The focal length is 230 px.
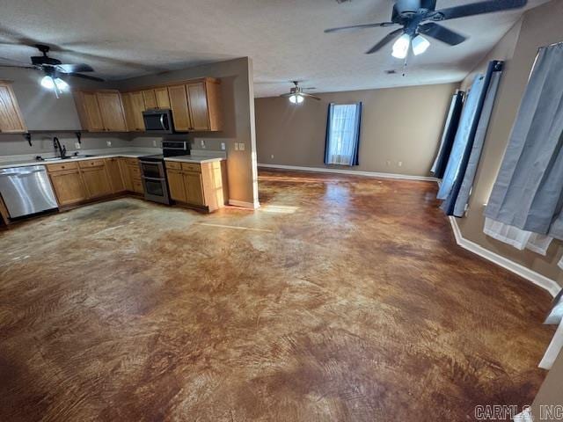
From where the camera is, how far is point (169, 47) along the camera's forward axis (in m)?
3.14

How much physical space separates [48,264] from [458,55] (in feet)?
20.7

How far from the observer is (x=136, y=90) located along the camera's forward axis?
4.56 meters

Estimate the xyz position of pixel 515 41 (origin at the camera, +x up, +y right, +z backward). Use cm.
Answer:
(178, 245, -241)

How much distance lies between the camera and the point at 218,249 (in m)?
3.00

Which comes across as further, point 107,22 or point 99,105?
point 99,105

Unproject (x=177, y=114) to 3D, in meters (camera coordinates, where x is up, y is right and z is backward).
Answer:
(1.80, -1.95, -4.29)

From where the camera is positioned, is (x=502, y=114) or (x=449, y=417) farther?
(x=502, y=114)

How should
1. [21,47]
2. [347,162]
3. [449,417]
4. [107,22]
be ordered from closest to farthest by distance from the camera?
[449,417] → [107,22] → [21,47] → [347,162]

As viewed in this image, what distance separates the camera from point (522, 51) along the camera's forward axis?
7.59 feet

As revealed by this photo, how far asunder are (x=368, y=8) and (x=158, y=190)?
4376 millimetres

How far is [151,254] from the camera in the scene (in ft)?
9.39

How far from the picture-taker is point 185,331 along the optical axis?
1.78 m

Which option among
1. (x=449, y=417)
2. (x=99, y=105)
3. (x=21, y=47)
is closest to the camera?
(x=449, y=417)

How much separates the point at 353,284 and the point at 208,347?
56.2 inches

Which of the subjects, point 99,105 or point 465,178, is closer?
point 465,178

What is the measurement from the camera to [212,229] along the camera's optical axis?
3.59m

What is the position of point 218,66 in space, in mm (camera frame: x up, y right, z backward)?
(2479, -1077, -3926)

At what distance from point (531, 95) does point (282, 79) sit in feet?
14.2

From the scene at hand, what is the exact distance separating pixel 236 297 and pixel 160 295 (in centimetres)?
72

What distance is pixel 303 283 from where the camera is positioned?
232 centimetres

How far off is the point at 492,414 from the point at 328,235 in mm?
2296

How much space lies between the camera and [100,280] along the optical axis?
2.38 meters
